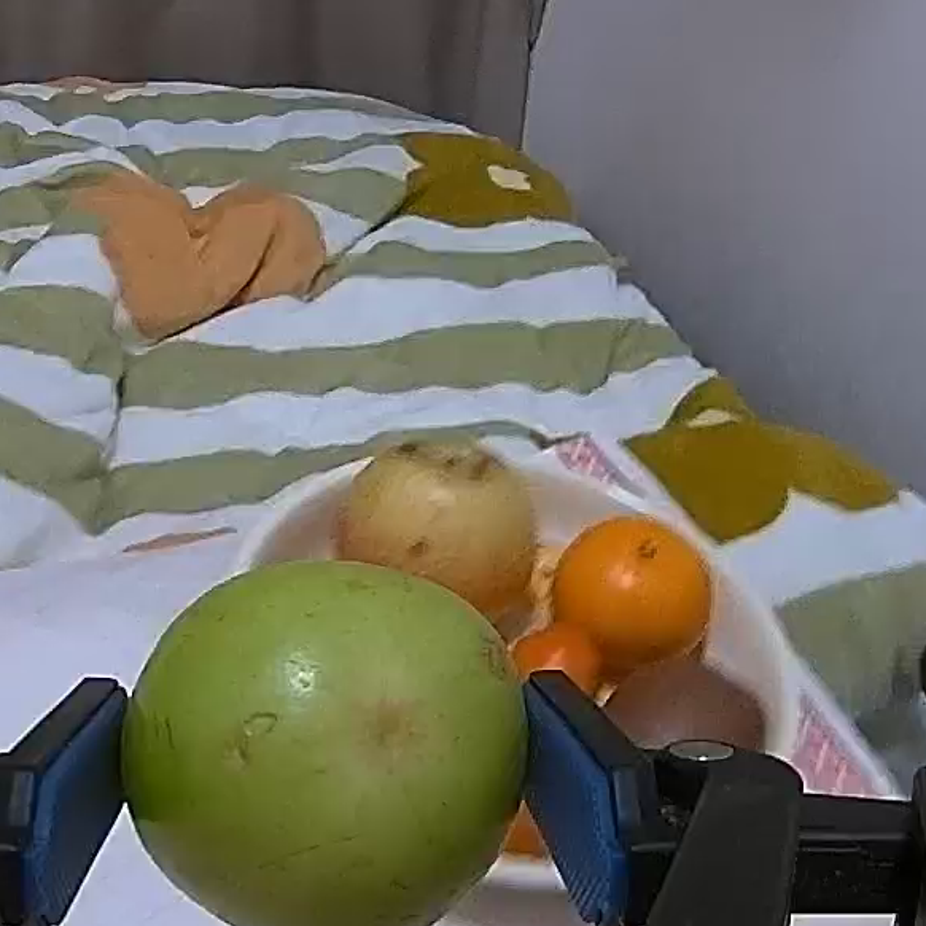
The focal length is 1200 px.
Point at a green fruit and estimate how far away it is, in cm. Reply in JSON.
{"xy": [322, 734], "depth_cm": 12.1}
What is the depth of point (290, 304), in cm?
97.5
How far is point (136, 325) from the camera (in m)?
0.898
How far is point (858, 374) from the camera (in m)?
0.998
